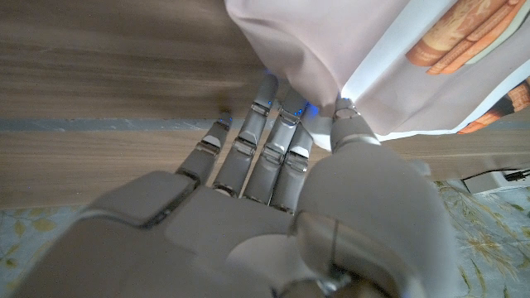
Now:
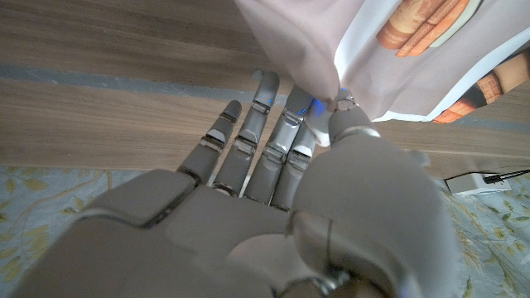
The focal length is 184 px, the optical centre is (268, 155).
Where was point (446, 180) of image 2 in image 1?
[464, 180]
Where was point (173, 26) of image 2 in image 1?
[186, 65]
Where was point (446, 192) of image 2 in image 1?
[465, 192]
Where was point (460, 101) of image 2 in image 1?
[488, 112]
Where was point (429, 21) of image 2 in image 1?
[468, 38]
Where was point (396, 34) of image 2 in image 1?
[429, 51]
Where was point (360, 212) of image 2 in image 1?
moved
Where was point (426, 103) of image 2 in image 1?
[454, 117]
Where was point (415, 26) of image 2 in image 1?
[452, 43]
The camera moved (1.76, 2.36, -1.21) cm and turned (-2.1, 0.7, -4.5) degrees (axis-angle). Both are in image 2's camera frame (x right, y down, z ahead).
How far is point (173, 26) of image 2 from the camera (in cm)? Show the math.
In image 1: (186, 65)
Lens distortion: small, but non-square pixels can throw off triangulation
Depth by eye ~ 14.5 cm
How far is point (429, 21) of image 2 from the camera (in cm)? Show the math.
In image 1: (468, 38)
Lens distortion: small, but non-square pixels can throw off triangulation
Depth by eye ~ 12.3 cm
